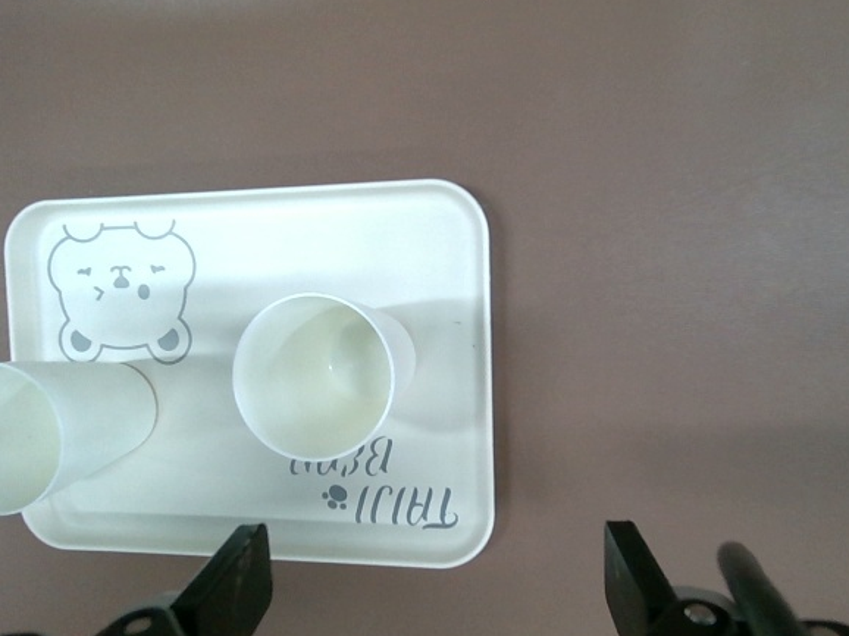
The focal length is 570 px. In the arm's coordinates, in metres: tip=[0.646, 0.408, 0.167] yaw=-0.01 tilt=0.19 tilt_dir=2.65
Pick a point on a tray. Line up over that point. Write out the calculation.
Tray: at (439, 248)
Spot straight below the gripper: (500, 418)
Error right in the image ≈ -0.034 m
Error up in the image ≈ 0.098 m
Image right, in the arm's axes = (cos(yaw), sin(yaw)) = (cos(-0.01), sin(-0.01)) = (1.000, -0.010)
Image up, in the arm's axes = (-sin(yaw), cos(yaw)) = (0.010, 1.000)
Move = error right × image right + error up × image up = -0.034 × (1.000, -0.010) + 0.098 × (0.010, 1.000) = (-0.033, 0.098) m
New position = tip + move = (0.646, 0.408) + (-0.033, 0.098) = (0.613, 0.506) m
Distance to move = √((-0.033)² + 0.098²) = 0.103 m
Already lined up (within 0.02 m)? 0.103 ≥ 0.02, so no
